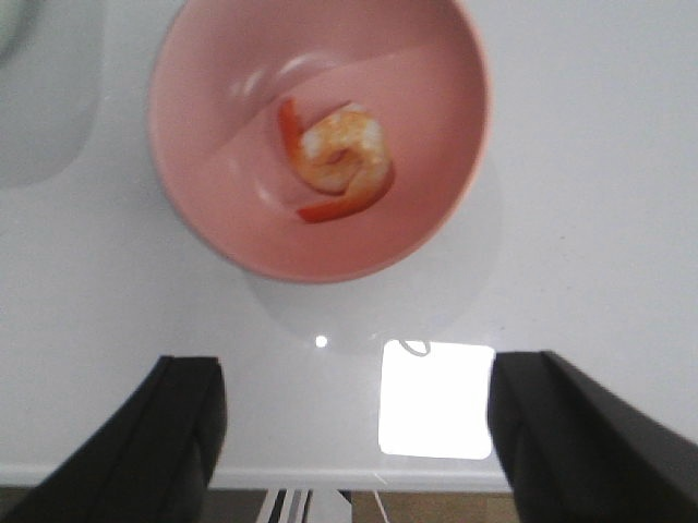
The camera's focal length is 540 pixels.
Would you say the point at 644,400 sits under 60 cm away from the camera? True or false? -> True.
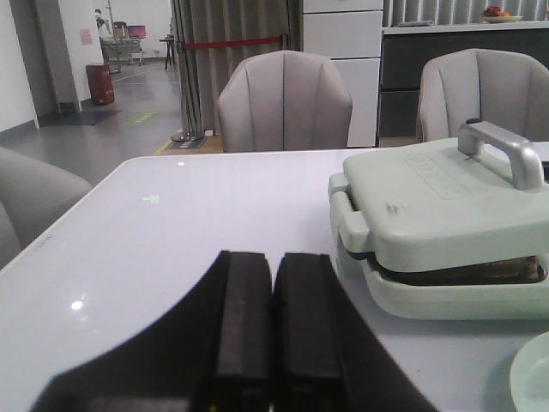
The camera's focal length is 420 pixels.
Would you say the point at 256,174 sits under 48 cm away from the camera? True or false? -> False.
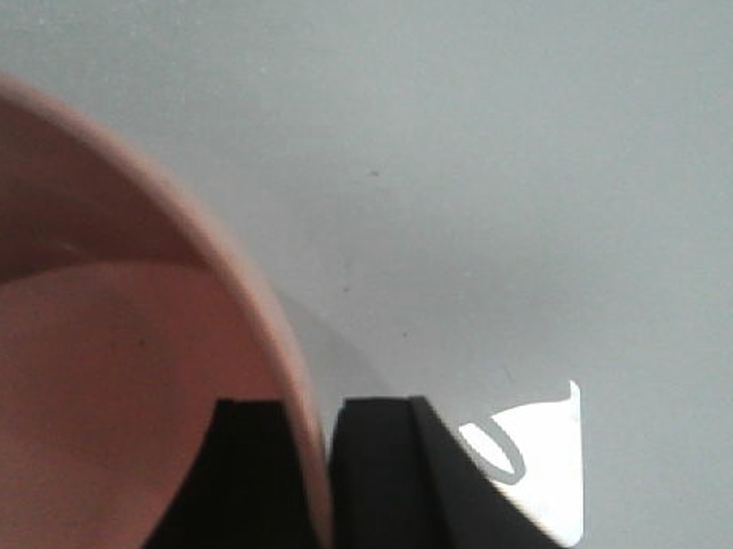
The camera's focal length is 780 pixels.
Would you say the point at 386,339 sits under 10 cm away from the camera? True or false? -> False.
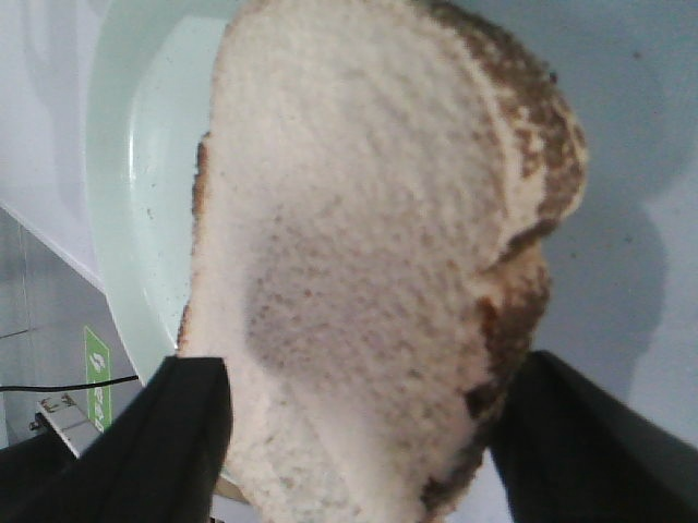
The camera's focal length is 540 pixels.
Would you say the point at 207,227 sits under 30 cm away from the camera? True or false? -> True.
